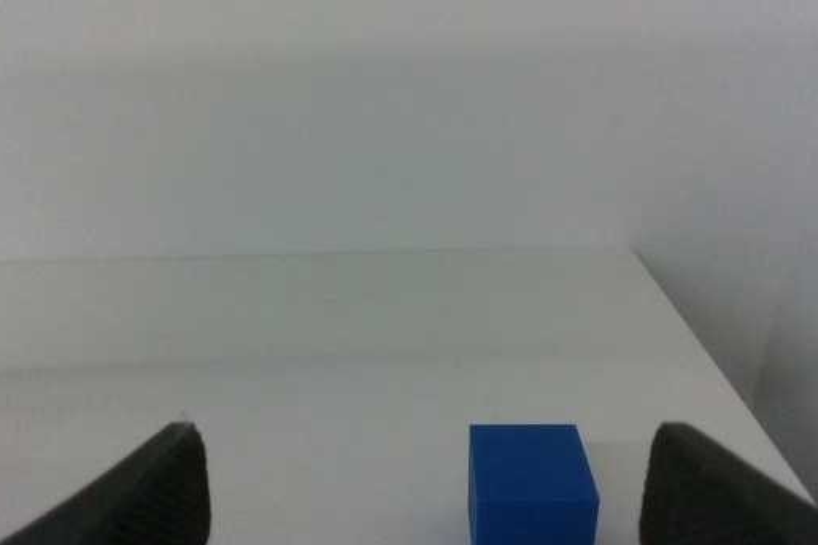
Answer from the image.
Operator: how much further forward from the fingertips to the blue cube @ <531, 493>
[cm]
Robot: Something like 15.0cm.
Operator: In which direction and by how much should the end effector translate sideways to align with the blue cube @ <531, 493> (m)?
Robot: Something like 0.054m right.
